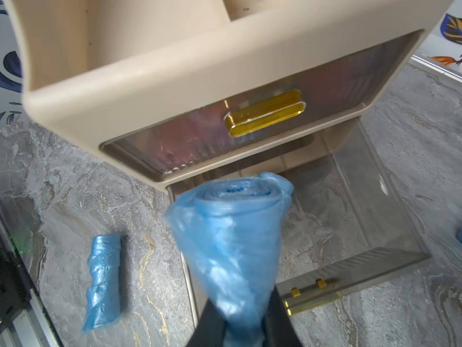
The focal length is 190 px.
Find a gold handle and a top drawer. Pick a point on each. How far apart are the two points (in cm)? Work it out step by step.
Gold handle: at (278, 109), depth: about 11.8 cm
Top drawer: at (162, 149), depth: about 13.3 cm
Offset across the image: about 7.9 cm
Depth offset = 13.3 - 11.8 = 1.5 cm
Total distance = sqrt(offset across the image^2 + depth offset^2) = sqrt(7.9^2 + 1.5^2) = 8.0 cm
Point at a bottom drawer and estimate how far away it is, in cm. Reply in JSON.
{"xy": [351, 242], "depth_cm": 27.7}
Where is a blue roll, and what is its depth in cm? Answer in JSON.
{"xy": [102, 293], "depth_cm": 25.9}
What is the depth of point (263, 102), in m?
0.119
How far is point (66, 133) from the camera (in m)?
0.091
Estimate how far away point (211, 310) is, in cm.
6.7
